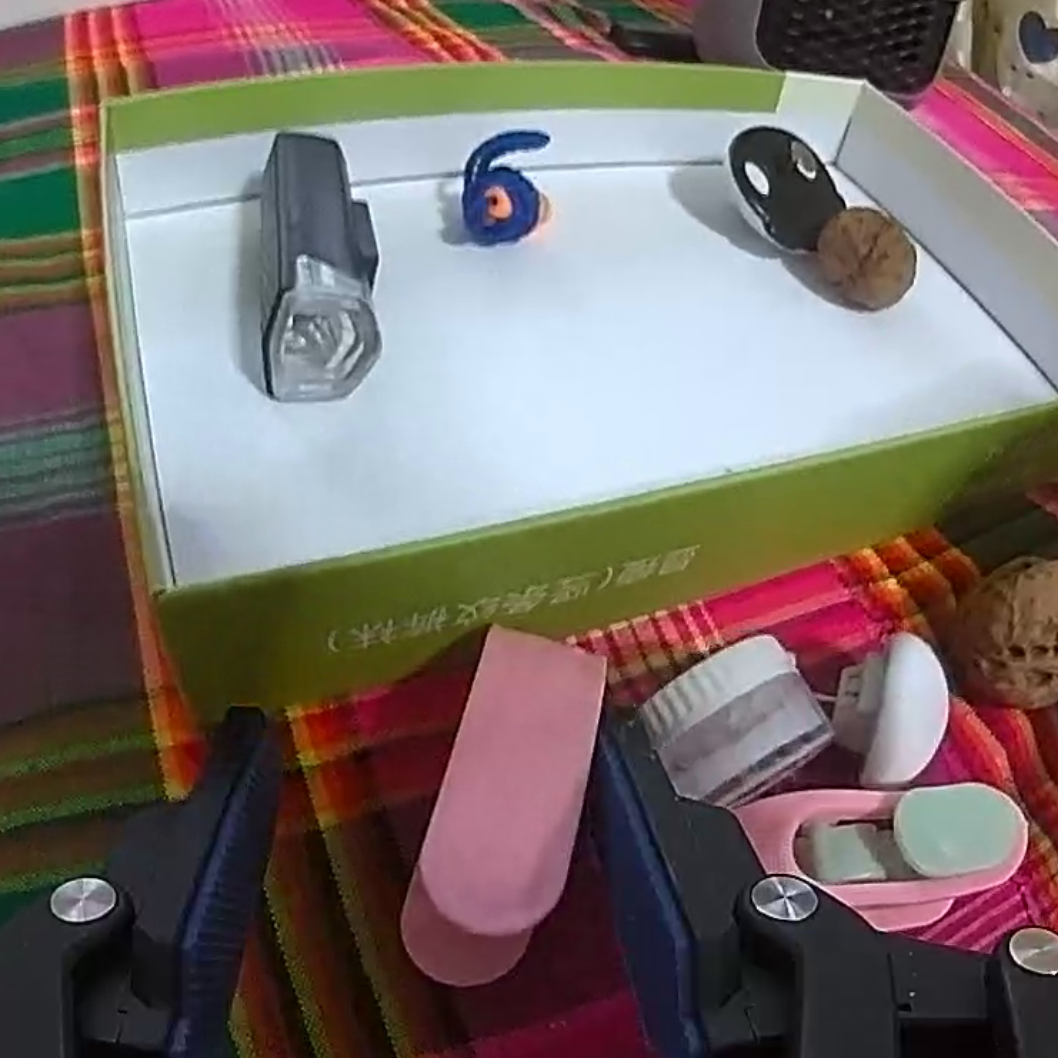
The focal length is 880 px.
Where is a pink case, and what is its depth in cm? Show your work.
Pixel: (497, 854)
Edge pixels: (440, 793), (576, 836)
Span in the image = sqrt((576 - 440)^2 + (836 - 793)^2) = 143 px
Actual span: about 1.7 cm
Depth = focal length * actual span / span in the image = 880 * 1.7 / 143 = 10.5 cm
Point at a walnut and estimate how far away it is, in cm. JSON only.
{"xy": [870, 260], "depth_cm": 19.9}
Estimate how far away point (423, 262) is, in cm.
20.4
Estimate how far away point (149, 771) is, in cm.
12.2
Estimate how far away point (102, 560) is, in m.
0.145
